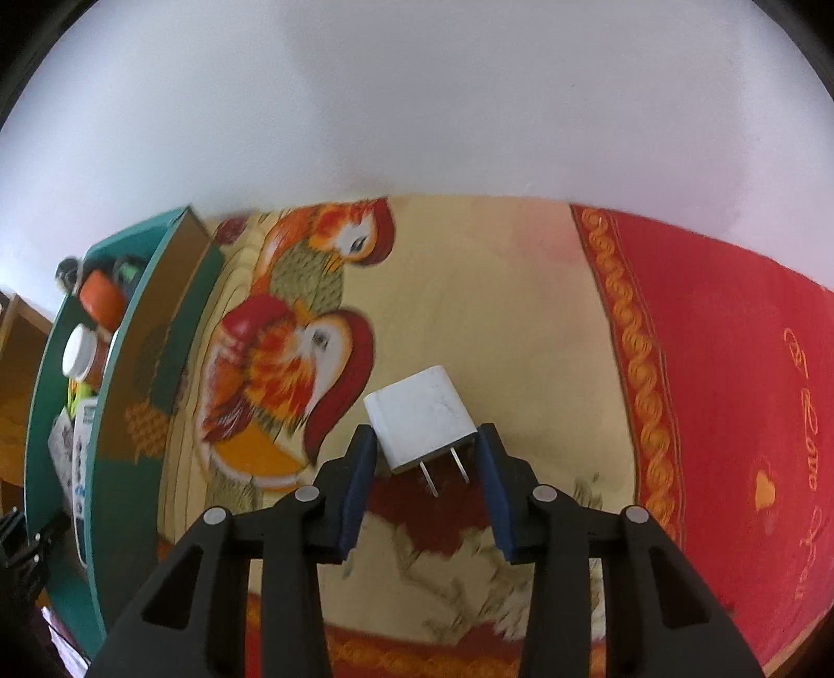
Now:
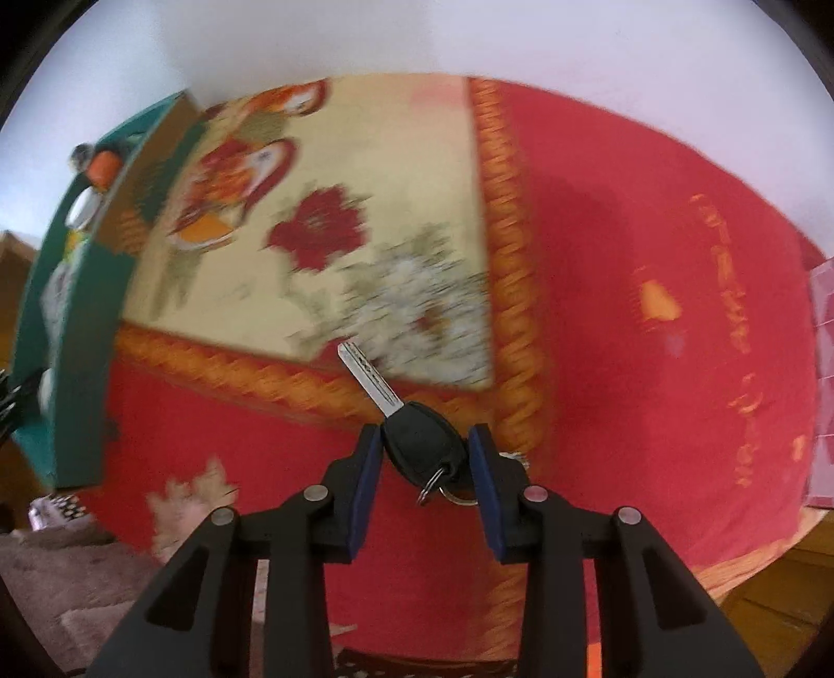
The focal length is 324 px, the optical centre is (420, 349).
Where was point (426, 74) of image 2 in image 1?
[520, 195]
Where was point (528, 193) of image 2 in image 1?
[674, 404]
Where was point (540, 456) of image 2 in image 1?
hidden
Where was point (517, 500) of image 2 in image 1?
on the gripper
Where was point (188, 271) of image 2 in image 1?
hidden
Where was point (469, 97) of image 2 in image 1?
[585, 238]
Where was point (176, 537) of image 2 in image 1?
out of view
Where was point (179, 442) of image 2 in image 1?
out of view
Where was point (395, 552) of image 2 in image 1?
out of view
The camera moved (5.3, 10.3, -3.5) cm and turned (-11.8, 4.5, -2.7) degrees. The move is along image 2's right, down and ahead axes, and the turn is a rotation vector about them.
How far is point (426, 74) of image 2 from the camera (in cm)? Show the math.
Same point in image 1: (520, 195)
Lens distortion: too large to triangulate
Depth by eye ≈ 20.5 cm
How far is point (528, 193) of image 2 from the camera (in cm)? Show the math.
Same point in image 1: (674, 404)
Lens distortion: too large to triangulate
Depth by eye ≈ 17.5 cm
